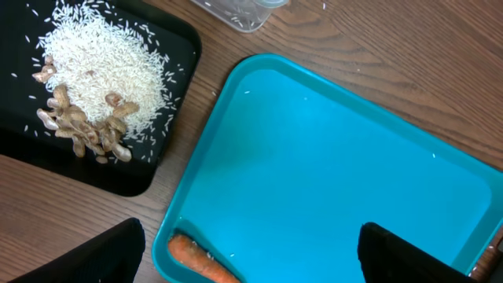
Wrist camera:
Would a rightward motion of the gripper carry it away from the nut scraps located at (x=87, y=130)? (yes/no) yes
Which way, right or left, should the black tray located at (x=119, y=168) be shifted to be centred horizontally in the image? right
